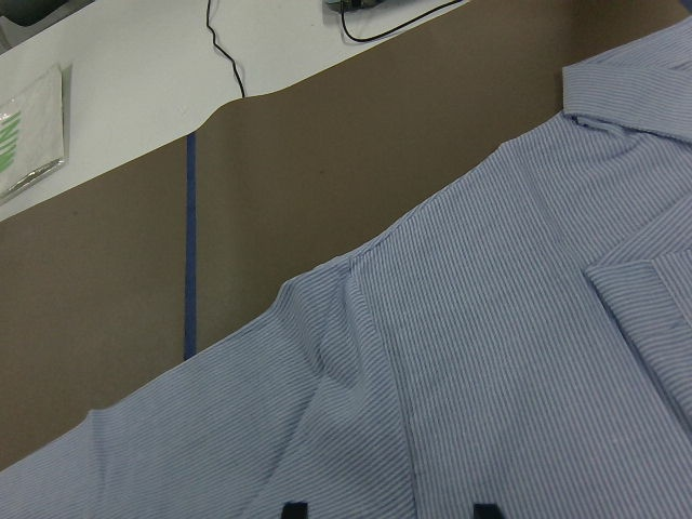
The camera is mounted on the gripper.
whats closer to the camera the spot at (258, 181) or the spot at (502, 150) The spot at (502, 150) is closer.
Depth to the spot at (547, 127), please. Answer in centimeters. Roughly 32.4 cm from the viewpoint.
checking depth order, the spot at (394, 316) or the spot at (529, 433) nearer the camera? Going with the spot at (529, 433).
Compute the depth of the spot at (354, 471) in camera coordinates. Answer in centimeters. Approximately 26.7 cm.
